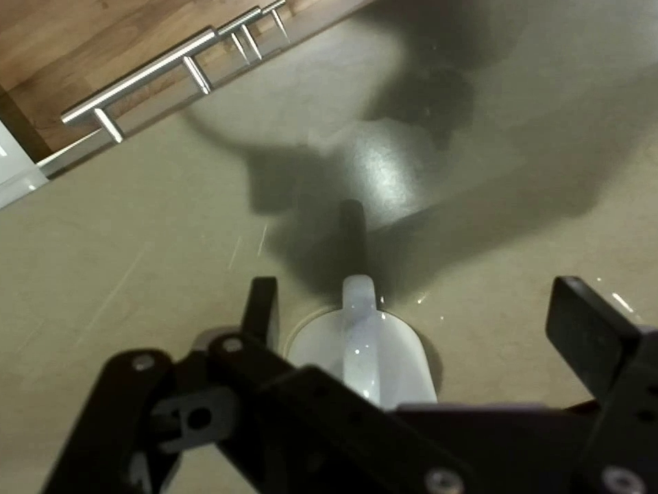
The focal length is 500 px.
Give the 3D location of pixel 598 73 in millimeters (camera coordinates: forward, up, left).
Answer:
(220, 75, -116)

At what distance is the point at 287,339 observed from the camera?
28.8cm

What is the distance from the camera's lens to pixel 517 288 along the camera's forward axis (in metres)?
0.270

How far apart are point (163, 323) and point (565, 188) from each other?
0.736 ft

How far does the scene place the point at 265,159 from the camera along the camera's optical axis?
0.241 metres

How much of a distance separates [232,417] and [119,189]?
6.85 inches

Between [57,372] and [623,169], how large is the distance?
33.0cm

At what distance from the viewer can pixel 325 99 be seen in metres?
0.228

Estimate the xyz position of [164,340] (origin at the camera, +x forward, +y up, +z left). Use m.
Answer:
(0.291, -0.055, 0.096)

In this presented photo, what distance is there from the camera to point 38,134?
1150 mm

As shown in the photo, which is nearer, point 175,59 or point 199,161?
point 199,161

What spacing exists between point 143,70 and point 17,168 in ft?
2.910

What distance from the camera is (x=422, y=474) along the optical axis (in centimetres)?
7.1

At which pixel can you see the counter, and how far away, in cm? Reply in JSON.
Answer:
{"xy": [121, 295], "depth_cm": 27.8}

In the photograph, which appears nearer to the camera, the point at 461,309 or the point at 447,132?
the point at 447,132

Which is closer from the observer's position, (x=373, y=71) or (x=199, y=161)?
(x=373, y=71)

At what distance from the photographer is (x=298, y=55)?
21.9cm

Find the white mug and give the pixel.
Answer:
(362, 350)

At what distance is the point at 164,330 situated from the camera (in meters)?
0.288
